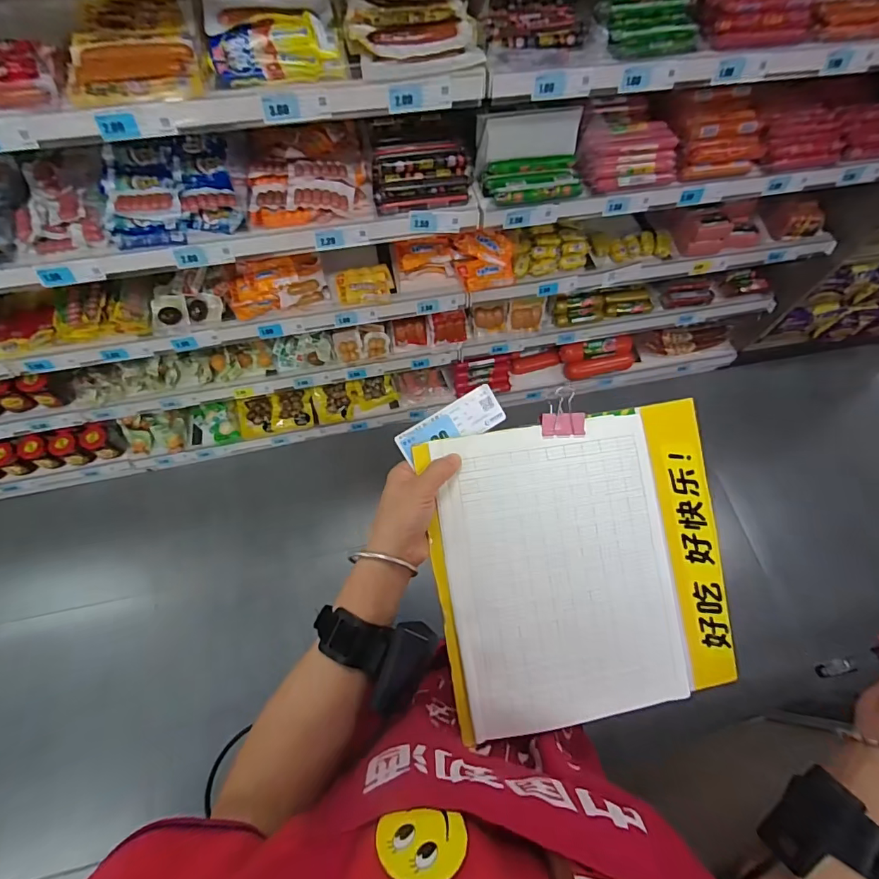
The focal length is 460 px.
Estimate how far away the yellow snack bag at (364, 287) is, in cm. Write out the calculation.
Edges: (334, 290), (393, 281)
Physical span ~ 14.0 cm
Span in pixels = sqrt((393 - 334)**2 + (290 - 281)**2) = 60 px
Depth = focal length * physical span / span in pixels = 460 * 14.0 / 60 = 107.3 cm
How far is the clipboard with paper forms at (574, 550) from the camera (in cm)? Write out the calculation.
Edges: (551, 415), (604, 719)
Physical span ~ 28.0 cm
Span in pixels = sqrt((604 - 551)**2 + (719 - 415)**2) = 309 px
Depth = focal length * physical span / span in pixels = 460 * 28.0 / 309 = 41.7 cm
